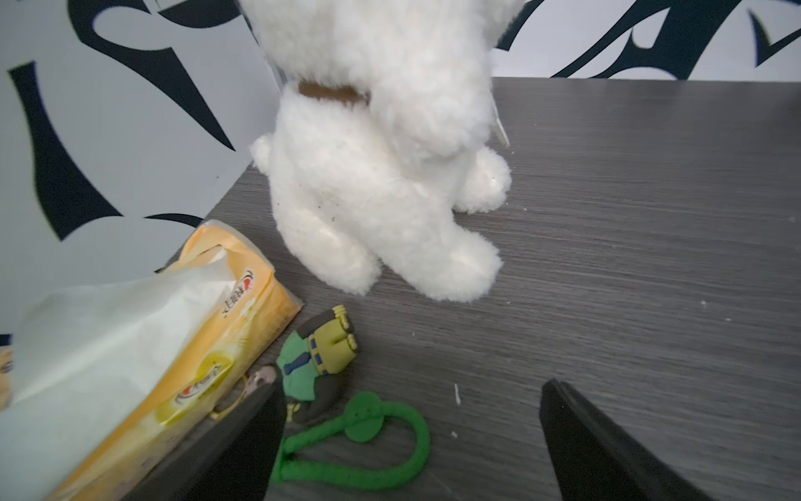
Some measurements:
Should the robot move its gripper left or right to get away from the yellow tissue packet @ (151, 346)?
right
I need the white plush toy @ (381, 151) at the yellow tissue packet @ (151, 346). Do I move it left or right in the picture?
left
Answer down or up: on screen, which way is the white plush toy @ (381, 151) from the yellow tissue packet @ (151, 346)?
up
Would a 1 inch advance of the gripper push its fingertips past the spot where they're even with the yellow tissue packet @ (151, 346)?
No.
